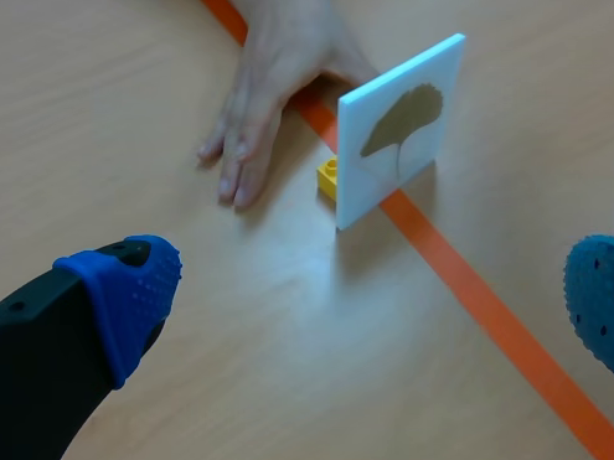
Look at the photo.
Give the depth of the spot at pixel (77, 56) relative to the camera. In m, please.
0.389 m.
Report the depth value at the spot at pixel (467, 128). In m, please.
0.336 m.
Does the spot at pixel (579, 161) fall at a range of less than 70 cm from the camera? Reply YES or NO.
YES.
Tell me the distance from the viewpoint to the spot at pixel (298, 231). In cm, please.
30.4 cm.
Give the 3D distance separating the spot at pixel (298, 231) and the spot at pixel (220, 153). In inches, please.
3.2 in.
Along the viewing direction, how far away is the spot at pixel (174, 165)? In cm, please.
33.3 cm.
